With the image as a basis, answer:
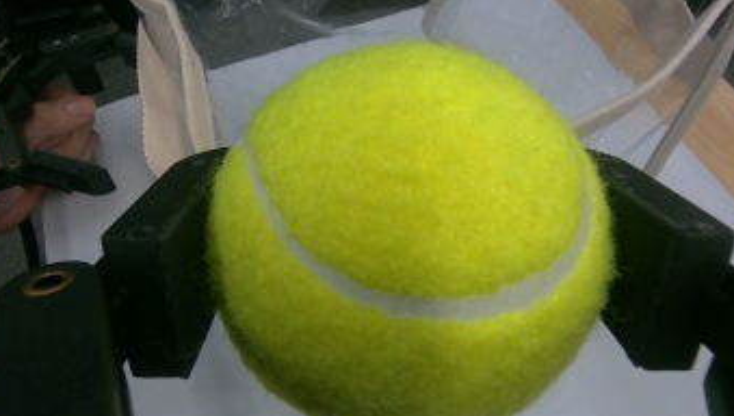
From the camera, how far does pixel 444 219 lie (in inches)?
2.54

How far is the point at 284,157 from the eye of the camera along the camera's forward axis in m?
0.072

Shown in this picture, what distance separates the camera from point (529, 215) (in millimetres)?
68

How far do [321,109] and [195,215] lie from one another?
2.8 cm

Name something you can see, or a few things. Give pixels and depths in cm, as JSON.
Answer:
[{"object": "yellow tennis ball", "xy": [412, 243], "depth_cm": 6.4}]

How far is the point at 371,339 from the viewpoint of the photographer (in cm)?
6.4

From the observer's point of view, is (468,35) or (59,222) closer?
(59,222)

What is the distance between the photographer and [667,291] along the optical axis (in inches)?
2.97

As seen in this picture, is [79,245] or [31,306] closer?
[31,306]

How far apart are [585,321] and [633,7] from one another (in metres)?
0.253

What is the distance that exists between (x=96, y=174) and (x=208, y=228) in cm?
20.4

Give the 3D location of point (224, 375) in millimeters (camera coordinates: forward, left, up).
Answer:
(310, 93, -109)

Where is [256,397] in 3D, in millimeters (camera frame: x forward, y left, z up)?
(305, 71, -121)

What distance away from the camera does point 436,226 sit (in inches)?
2.53

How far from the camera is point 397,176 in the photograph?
0.066 metres

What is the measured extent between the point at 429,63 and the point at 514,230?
0.031 metres

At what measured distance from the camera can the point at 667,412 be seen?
0.979ft

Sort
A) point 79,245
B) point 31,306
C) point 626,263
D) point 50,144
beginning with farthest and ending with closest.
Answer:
point 79,245 > point 50,144 > point 626,263 > point 31,306
